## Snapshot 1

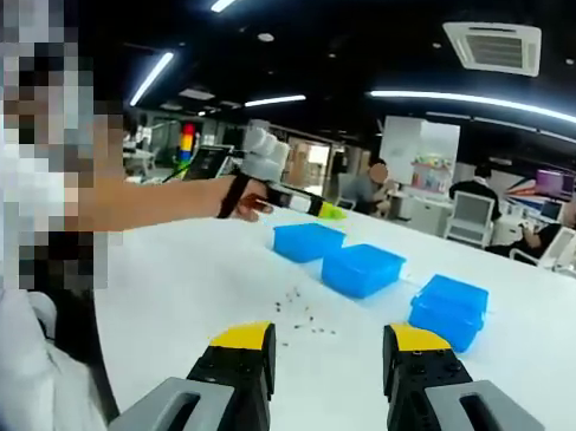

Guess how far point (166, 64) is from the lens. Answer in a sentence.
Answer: By my estimate, point (166, 64) is 11.2 feet from the camera.
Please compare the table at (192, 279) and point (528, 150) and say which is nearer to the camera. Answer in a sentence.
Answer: Comparing how far the table at (192, 279) and point (528, 150) are from the camera, the nearer is the table at (192, 279).
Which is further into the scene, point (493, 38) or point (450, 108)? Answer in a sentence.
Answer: Of the two, point (493, 38) and point (450, 108), the farther is point (450, 108).
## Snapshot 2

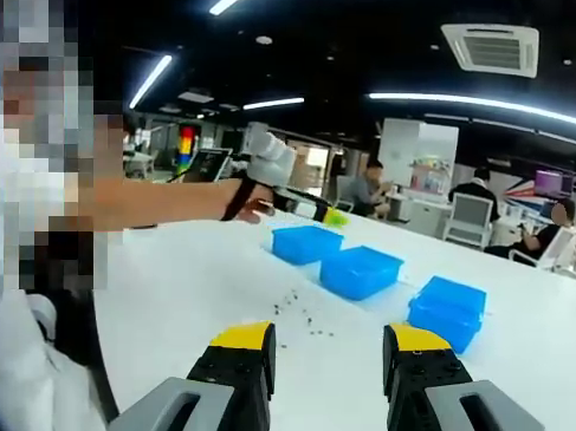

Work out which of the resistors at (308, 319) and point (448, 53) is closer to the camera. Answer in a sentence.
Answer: When the resistors at (308, 319) and point (448, 53) are compared by distance to the camera, the closer is the resistors at (308, 319).
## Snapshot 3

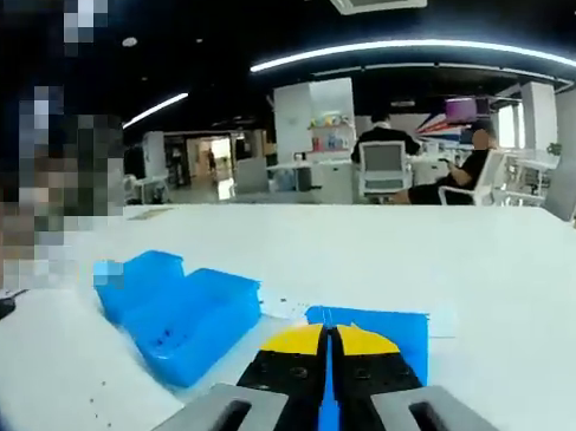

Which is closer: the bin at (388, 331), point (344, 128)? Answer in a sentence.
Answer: From the camera's viewpoint, the closer of the bin at (388, 331) and point (344, 128) is the bin at (388, 331).
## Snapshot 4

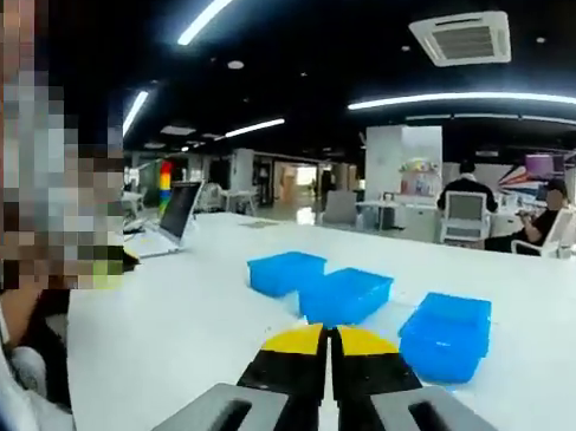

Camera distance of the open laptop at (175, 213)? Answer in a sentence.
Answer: Relative to the camera, the open laptop at (175, 213) sits at a depth of 3.1 feet.
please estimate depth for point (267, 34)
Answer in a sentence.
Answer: In this image, the depth of point (267, 34) is roughly 7.2 feet.
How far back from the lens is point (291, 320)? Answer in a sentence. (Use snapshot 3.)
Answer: The range from the camera to point (291, 320) is 1.0 feet.
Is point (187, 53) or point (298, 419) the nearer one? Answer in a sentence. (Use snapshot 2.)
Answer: Between point (187, 53) and point (298, 419), the lens is nearest to point (298, 419).
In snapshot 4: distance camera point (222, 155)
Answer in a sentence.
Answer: Looking through the camera, point (222, 155) is about 17.8 feet away.
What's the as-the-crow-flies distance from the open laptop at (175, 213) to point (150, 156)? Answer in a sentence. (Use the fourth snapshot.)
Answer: The Euclidean distance from the open laptop at (175, 213) to point (150, 156) measures 18.3 feet.
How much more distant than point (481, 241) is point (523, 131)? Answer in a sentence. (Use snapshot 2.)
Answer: With point (481, 241) set to zero depth, point (523, 131) sits at 3.4 feet.
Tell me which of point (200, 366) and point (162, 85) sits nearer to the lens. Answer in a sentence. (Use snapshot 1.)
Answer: Checking point (200, 366) against point (162, 85), the one with less depth is point (200, 366).
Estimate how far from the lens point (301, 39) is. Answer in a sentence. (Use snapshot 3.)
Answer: By my estimate, point (301, 39) is 9.1 feet from the camera.
